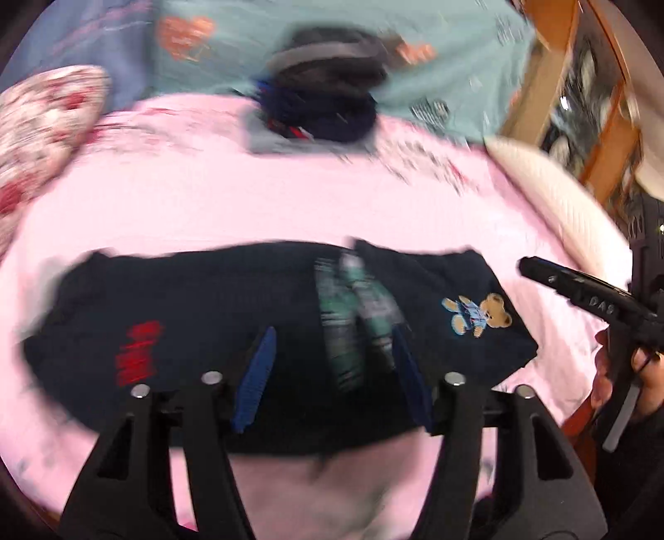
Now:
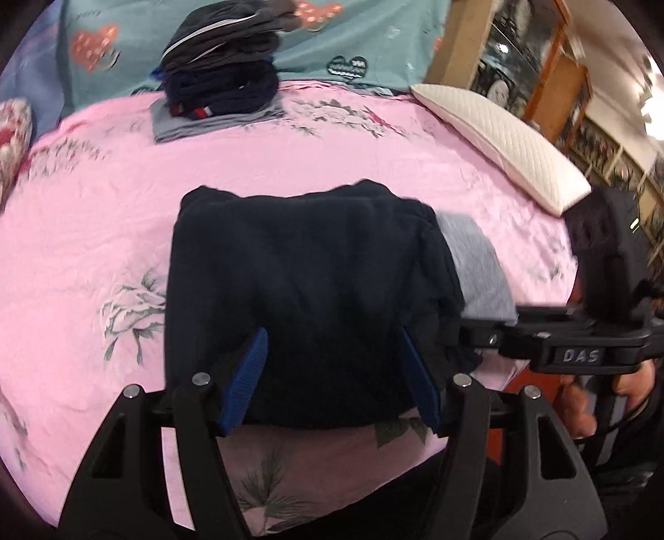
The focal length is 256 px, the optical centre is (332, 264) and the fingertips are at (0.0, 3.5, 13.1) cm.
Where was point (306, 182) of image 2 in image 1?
[394, 230]
